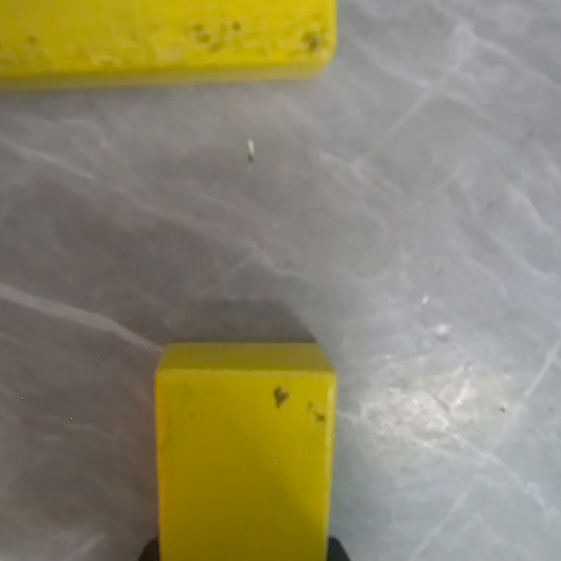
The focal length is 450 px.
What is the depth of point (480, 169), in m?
0.078
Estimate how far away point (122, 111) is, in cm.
7.5
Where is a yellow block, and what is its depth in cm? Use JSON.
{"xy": [243, 400], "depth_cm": 7.3}
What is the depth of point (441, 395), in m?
0.088
